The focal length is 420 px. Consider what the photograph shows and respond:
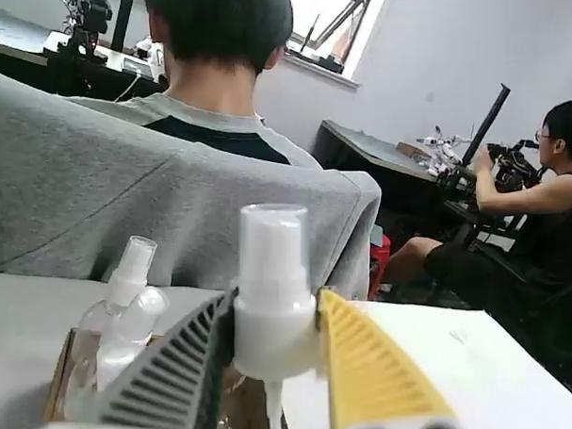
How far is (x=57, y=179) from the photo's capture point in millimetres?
387

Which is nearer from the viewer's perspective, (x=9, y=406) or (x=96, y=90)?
(x=9, y=406)

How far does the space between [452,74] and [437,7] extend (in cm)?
39.6

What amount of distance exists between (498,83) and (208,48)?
256.3cm

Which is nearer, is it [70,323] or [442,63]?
[70,323]

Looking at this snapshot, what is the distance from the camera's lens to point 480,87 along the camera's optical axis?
101.34 inches

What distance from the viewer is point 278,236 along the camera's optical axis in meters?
0.107

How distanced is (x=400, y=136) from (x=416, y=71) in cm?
38.0

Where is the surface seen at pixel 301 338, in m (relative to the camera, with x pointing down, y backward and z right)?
(0.034, -0.115, 0.004)

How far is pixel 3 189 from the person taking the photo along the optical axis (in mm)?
383

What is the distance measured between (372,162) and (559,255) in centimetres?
81.2

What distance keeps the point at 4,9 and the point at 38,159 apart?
1.890 metres

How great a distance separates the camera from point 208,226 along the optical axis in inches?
18.15

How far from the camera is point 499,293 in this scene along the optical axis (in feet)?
5.518

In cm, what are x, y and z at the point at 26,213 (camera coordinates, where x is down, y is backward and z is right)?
(-0.1, -39.7, -24.1)

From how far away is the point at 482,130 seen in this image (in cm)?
216.0

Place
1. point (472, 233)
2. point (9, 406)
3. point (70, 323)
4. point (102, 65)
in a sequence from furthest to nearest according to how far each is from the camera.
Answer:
1. point (472, 233)
2. point (102, 65)
3. point (70, 323)
4. point (9, 406)

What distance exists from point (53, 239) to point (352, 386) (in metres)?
0.409

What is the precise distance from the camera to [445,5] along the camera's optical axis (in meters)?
2.299

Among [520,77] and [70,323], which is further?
[520,77]

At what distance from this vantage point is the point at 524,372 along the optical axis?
1.975 feet

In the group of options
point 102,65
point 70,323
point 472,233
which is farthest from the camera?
point 472,233

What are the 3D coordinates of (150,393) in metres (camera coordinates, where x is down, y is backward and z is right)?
(0.035, -0.084, -0.027)
